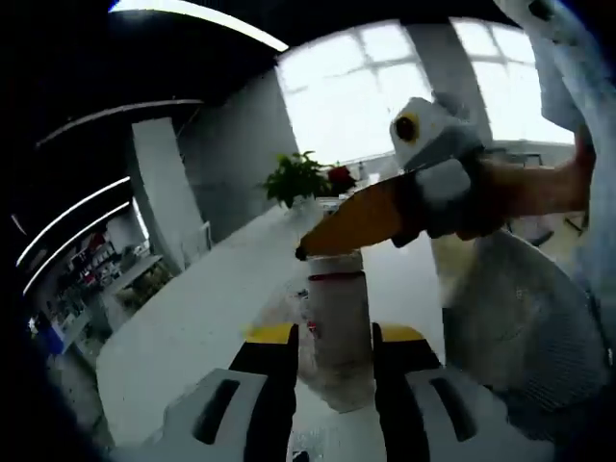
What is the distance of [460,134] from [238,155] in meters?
2.88

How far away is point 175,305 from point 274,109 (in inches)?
93.76

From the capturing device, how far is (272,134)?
2239 millimetres

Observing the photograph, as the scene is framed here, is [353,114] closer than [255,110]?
Yes

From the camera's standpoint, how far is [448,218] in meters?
0.10

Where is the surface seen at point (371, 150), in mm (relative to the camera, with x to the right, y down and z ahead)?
(474, -957, 2086)

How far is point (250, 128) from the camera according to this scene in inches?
88.79

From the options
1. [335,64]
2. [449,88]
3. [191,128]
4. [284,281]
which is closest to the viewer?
[284,281]

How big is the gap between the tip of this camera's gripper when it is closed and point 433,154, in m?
0.14

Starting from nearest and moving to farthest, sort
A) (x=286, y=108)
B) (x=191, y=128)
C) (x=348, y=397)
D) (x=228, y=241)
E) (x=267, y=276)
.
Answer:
(x=348, y=397) < (x=267, y=276) < (x=228, y=241) < (x=286, y=108) < (x=191, y=128)

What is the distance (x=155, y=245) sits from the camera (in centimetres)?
207.1

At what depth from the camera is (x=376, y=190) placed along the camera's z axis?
0.09 m

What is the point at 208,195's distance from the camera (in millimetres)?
2811

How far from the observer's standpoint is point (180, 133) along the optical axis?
8.126ft

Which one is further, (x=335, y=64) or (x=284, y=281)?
(x=335, y=64)

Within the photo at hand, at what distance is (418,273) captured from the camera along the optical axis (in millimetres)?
400

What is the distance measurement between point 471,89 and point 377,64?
1.10m

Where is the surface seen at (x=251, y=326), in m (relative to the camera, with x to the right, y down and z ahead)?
(-0.169, 0.198, 0.396)

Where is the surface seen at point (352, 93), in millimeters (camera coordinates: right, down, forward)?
(273, -1593, 1854)

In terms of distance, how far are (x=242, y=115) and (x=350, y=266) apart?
2.91 metres

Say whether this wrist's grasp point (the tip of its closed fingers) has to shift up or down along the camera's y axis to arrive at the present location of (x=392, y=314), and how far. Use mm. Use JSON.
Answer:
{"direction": "down", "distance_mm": 84}

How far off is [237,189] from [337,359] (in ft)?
9.75

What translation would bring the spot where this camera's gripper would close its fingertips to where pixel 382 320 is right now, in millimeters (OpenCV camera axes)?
(96, 92, 198)

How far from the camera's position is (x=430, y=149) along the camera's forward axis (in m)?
0.14

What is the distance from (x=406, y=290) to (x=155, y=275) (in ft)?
12.36

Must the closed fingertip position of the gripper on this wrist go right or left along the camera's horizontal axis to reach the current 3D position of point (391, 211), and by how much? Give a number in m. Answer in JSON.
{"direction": "right", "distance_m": 0.031}

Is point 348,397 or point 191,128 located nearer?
point 348,397
